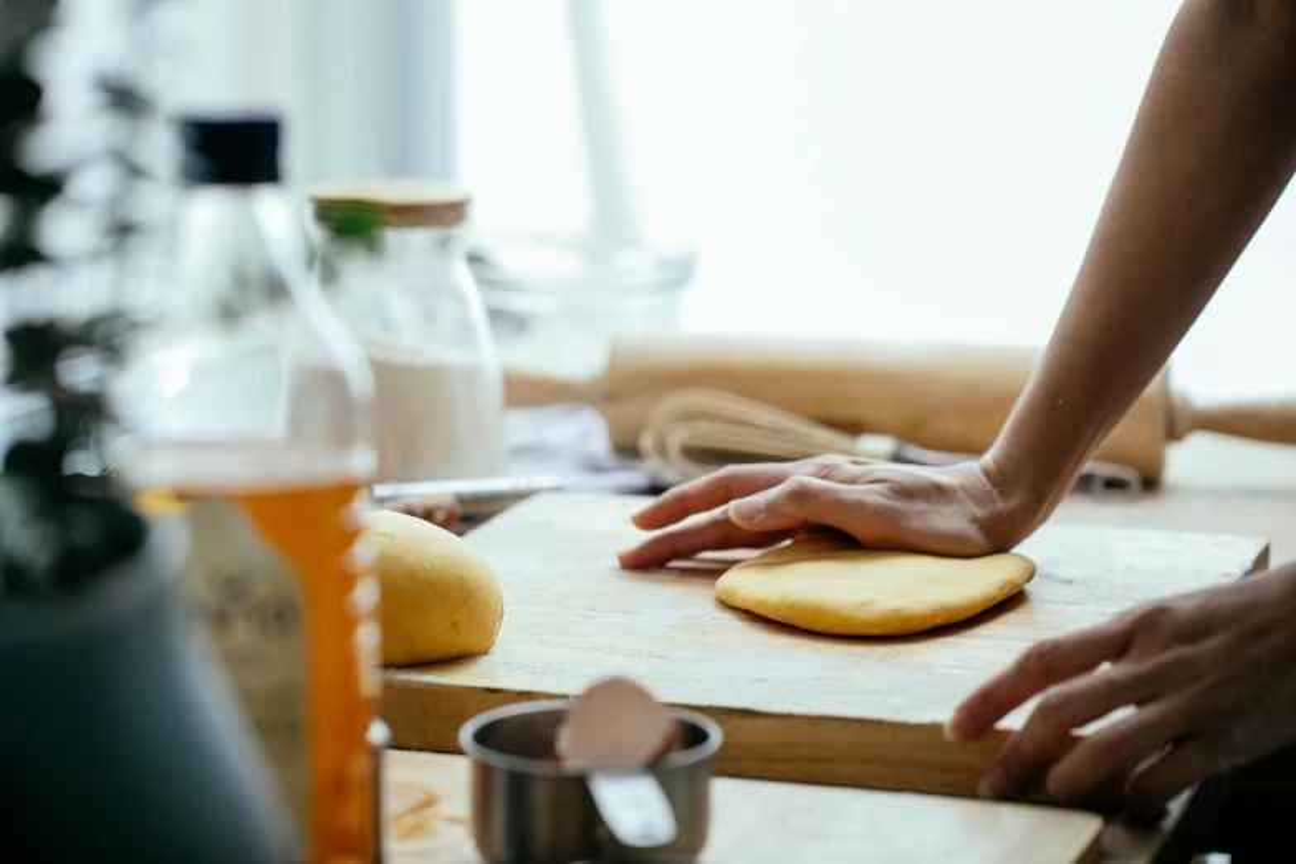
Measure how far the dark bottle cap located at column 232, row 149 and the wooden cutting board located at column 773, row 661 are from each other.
48 cm.

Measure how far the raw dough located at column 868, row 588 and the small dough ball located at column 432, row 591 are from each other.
24 cm.

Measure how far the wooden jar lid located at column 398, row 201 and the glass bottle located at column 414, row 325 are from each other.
8 cm.

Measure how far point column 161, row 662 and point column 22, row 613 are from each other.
5 cm.

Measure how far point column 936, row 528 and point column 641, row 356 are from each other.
49 cm.

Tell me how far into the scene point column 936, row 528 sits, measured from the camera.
144 cm.

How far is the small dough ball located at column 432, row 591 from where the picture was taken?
123 cm.

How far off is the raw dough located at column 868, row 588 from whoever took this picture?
135 cm.

